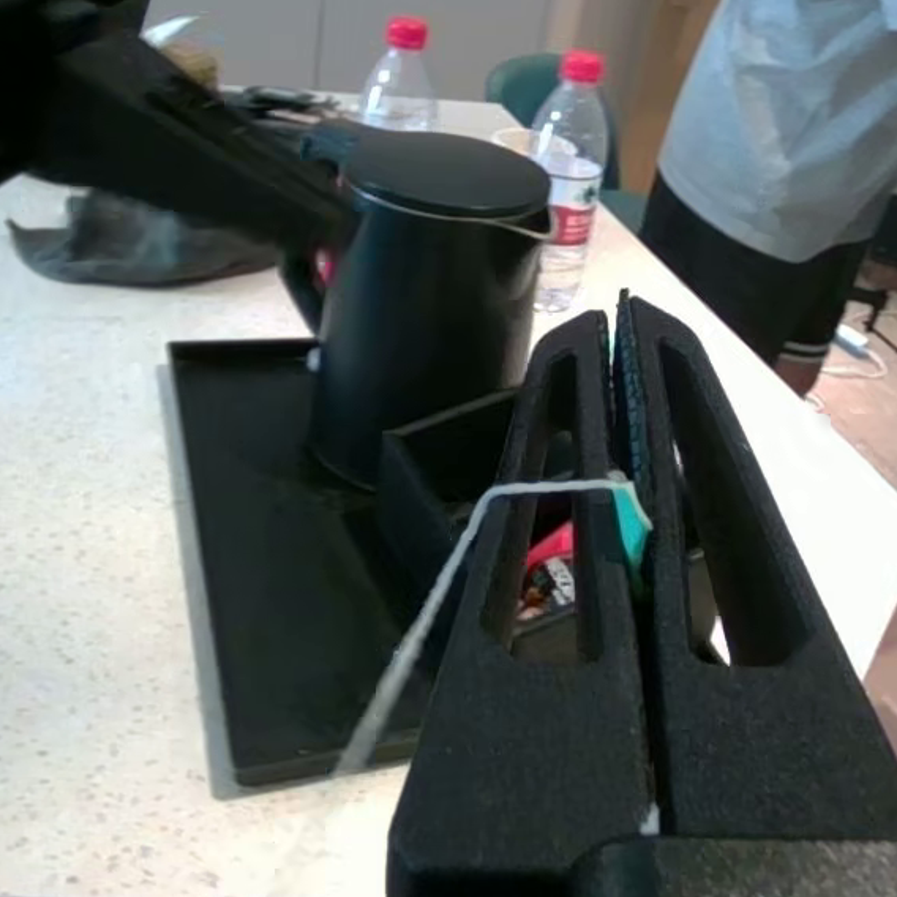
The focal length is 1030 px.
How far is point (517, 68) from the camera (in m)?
1.563
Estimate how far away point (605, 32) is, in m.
2.558
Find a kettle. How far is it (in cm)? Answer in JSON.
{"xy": [424, 297], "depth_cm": 55.3}
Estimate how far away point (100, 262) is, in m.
0.786
